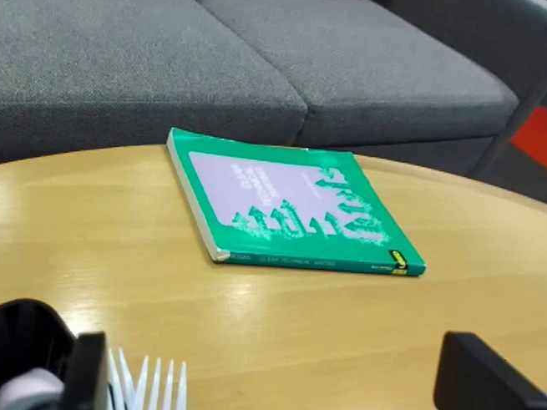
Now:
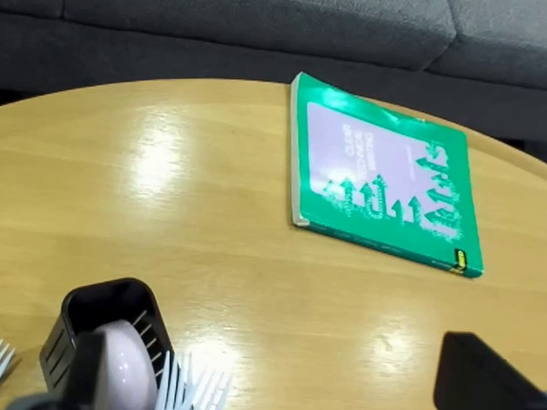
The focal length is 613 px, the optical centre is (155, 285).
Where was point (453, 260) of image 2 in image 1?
[391, 261]
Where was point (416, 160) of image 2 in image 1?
[315, 183]
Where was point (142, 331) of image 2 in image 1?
[57, 371]
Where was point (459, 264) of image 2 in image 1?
[399, 263]
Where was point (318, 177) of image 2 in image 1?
[223, 211]
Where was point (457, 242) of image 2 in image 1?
[387, 244]
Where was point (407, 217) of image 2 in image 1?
[329, 231]
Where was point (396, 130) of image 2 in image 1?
[284, 162]
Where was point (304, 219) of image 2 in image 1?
[223, 251]
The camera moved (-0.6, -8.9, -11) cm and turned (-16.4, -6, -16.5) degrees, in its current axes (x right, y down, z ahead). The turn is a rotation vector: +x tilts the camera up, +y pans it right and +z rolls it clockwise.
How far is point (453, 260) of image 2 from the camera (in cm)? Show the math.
In image 1: (391, 261)
Lens distortion: small
Corrected for the turn = (391, 261) rotated by (16.4, 6, 16.5) degrees = (502, 161)
Parallax in y = 161 - 260 = -99 px
Pixels from centre = 161 - 285 = -124 px
Depth = (focal length * move down - pixels from centre * move ahead) / parallax = (613 * (-8.9) - (-124) * (-11)) / (-99) = (-5455.7 - 1364) / (-99) = -6819.7 / (-99) = 68.9 cm
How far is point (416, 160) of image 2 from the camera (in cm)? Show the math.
In image 1: (315, 183)
Lens distortion: small
Corrected for the turn = (315, 183) rotated by (16.4, 6, 16.5) degrees = (455, 51)
Parallax in y = 51 - 160 = -109 px
Pixels from centre = 51 - 285 = -234 px
Depth = (focal length * move down - pixels from centre * move ahead) / parallax = (613 * (-8.9) - (-234) * (-11)) / (-109) = (-5455.7 - 2574) / (-109) = -8029.7 / (-109) = 73.7 cm
